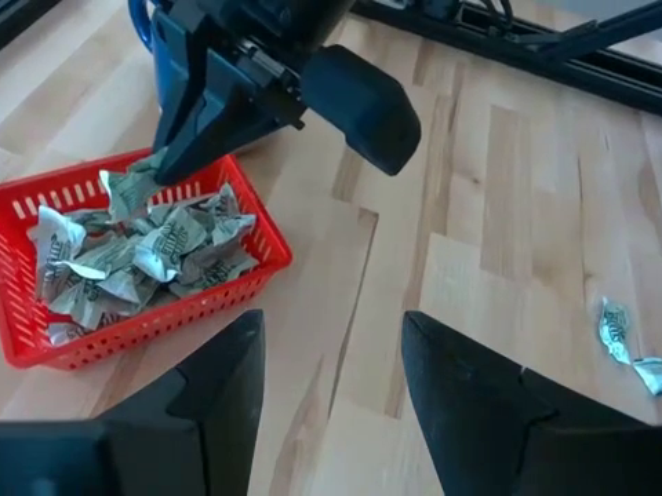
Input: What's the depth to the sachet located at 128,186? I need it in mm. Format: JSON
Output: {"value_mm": 213}
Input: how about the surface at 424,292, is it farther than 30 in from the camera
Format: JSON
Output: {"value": false}
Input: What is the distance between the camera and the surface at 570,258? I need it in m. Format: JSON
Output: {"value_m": 0.389}
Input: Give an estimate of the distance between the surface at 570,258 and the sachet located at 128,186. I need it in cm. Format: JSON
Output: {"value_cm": 34.9}
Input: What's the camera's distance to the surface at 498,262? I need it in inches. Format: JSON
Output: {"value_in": 14.5}
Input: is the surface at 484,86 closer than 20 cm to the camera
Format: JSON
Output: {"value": false}
